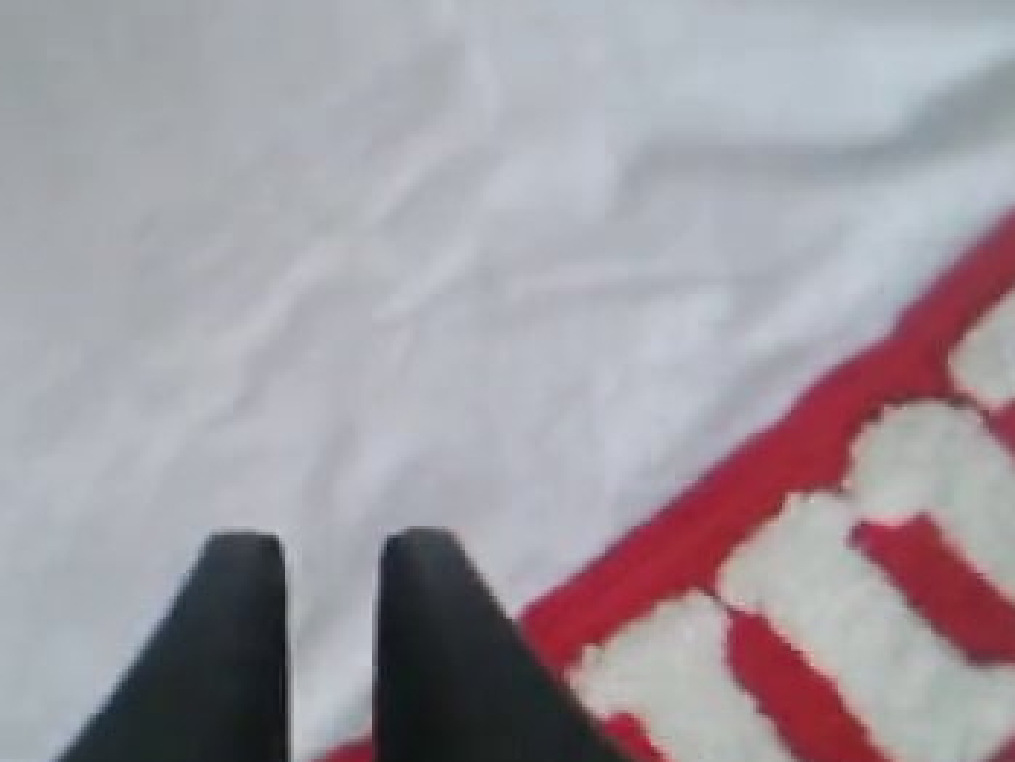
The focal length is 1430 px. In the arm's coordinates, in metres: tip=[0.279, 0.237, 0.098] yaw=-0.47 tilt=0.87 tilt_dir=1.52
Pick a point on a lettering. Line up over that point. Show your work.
Lettering: at (969, 530)
Spot straight below the gripper: (634, 744)
Offset right in the picture ≈ 0.050 m
Offset up in the picture ≈ 0.028 m
Picture right, in the arm's axes = (cos(yaw), sin(yaw)) = (cos(-0.47), sin(-0.47)) = (0.892, -0.453)
Picture up, in the arm's axes = (-sin(yaw), cos(yaw)) = (0.453, 0.892)
Move = offset right * picture right + offset up * picture up = 0.050 * (0.892, -0.453) + 0.028 * (0.453, 0.892) = (0.057, 0.002) m
Goal = tip + move = (0.279, 0.237) + (0.057, 0.002) = (0.336, 0.239) m
Distance to move = sqrt(0.057^2 + 0.002^2) = 0.057 m
Lined up to begin with (within 0.02 m)? 0.057 >= 0.02, so no
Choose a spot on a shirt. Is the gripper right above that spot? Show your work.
Shirt: at (123, 33)
Spot straight below the gripper: (634, 744)
Offset right in the picture ≈ -0.101 m
Offset up in the picture ≈ 0.148 m
Picture right, in the arm's axes = (cos(yaw), sin(yaw)) = (cos(-0.47), sin(-0.47)) = (0.892, -0.453)
Picture up, in the arm's axes = (-sin(yaw), cos(yaw)) = (0.453, 0.892)
Move = offset right * picture right + offset up * picture up = -0.101 * (0.892, -0.453) + 0.148 * (0.453, 0.892) = (-0.023, 0.178) m
Goal = tip + move = (0.279, 0.237) + (-0.023, 0.178) = (0.256, 0.415) m
Distance to move = sqrt((-0.023)^2 + 0.178^2) = 0.179 m
Lined up (within 0.02 m)? 0.179 >= 0.02, so no
